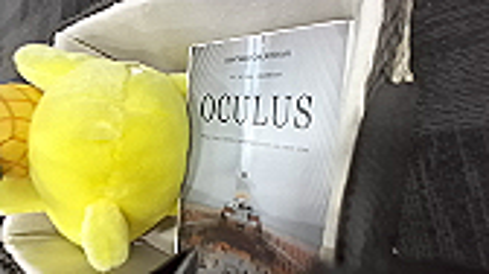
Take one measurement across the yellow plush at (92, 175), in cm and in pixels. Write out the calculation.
Real span: about 18.2 cm
Endpoints: (84, 250), (106, 59)
Span in the image = sqrt((106 - 84)^2 + (250 - 59)^2) = 192 px
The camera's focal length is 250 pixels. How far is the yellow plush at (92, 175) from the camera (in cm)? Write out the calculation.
Distance = focal length * real span / span in the image = 250 * 18.2 / 192 = 23.7 cm
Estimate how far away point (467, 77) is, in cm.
22.9
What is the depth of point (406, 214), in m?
0.237
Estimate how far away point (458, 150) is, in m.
0.224
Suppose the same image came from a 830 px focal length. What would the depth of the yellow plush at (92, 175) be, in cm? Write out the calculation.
Distance = focal length * real span / span in the image = 830 * 18.2 / 192 = 78.7 cm
